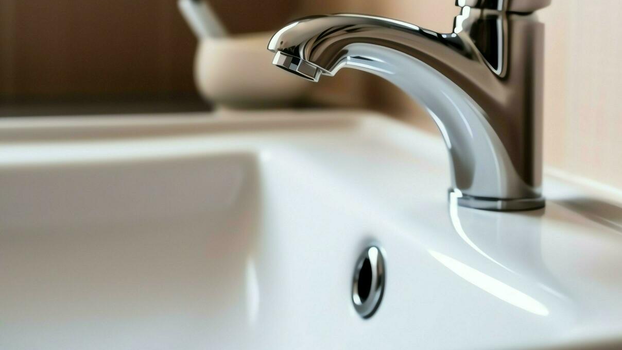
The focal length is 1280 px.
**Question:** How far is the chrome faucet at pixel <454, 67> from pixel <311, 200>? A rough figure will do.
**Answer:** 16 centimeters

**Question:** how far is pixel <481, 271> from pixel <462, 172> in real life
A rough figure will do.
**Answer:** 10 centimeters

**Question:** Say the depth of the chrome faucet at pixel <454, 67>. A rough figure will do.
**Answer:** 65 centimeters

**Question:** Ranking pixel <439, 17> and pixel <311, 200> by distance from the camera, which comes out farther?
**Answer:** Pixel <439, 17>

